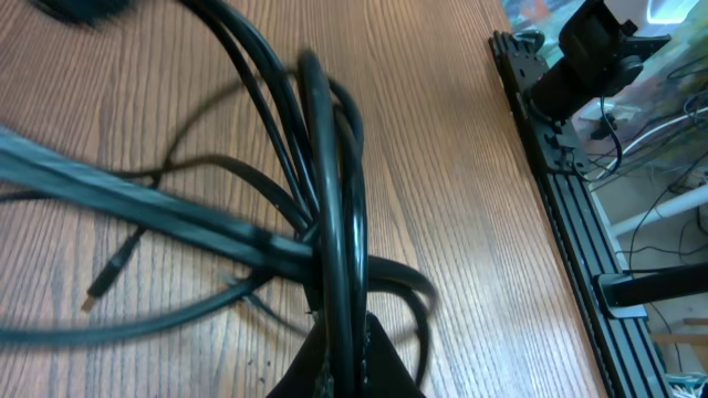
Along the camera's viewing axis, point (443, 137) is 44.3 cm out.
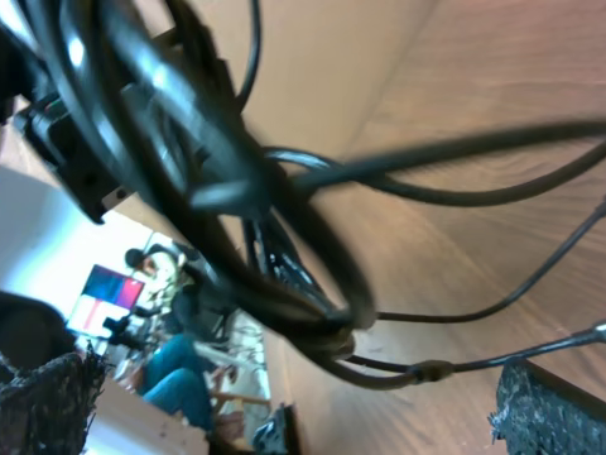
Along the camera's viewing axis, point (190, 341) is 223.3 cm out.
